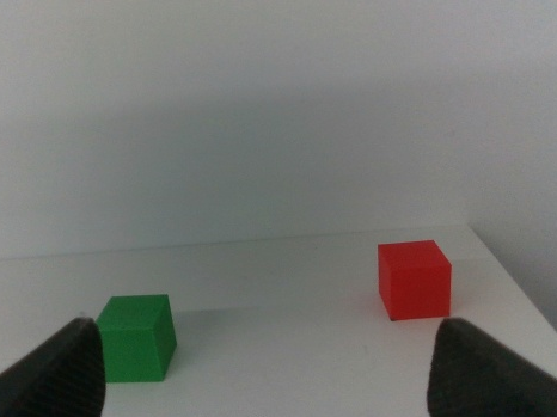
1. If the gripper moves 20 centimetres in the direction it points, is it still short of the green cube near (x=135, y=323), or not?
Yes
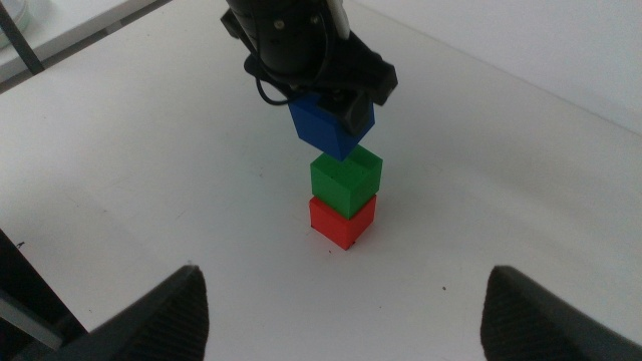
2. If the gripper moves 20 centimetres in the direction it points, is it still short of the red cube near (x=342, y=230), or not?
Yes
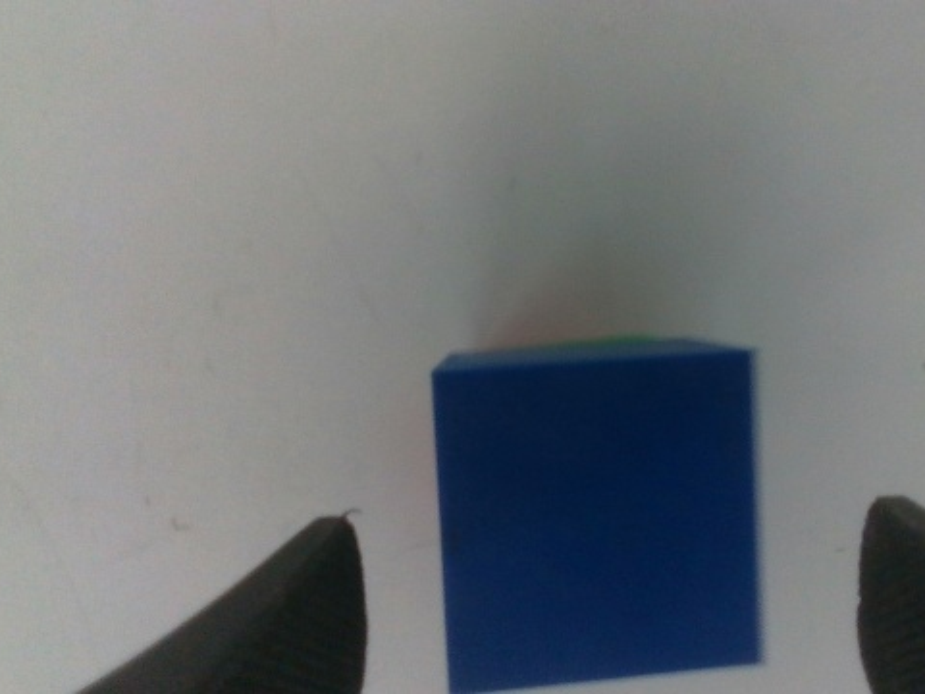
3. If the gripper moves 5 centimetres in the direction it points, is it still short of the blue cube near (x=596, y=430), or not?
No
